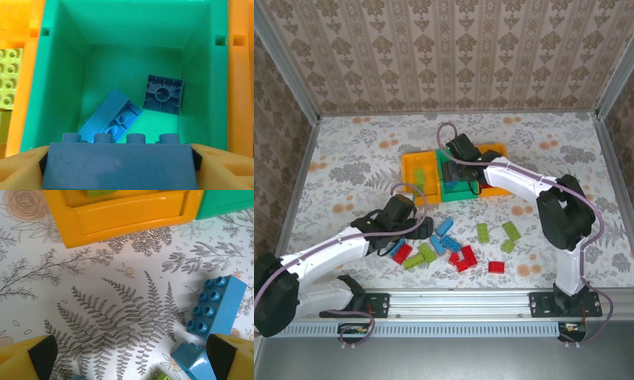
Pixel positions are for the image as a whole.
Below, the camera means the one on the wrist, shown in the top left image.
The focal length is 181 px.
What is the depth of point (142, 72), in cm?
18.5
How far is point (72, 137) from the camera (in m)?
0.083
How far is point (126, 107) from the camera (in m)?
0.159
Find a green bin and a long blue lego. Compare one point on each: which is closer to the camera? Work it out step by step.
Green bin: at (61, 66), depth ~ 13.5 cm
Long blue lego: at (119, 172), depth ~ 6.9 cm
Comparison: 6.9 < 13.5
Closer: long blue lego
